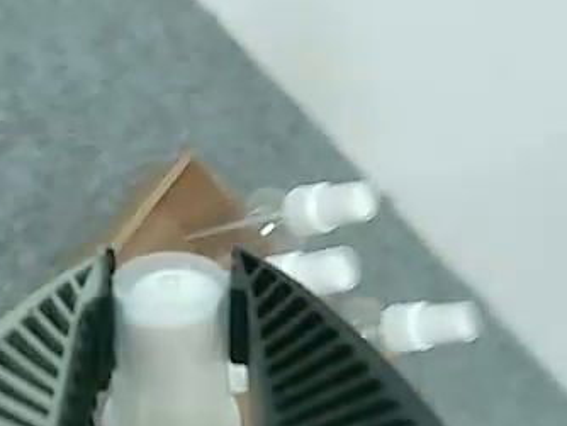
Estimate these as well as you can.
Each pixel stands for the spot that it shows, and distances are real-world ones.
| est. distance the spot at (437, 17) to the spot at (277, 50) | 11.8 centimeters |
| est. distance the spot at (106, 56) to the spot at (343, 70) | 18.7 centimeters |
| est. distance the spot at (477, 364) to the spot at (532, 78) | 20.5 centimeters |
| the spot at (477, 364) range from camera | 56.9 centimeters |
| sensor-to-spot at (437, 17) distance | 50.1 centimeters |
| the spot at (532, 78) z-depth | 50.4 centimeters |
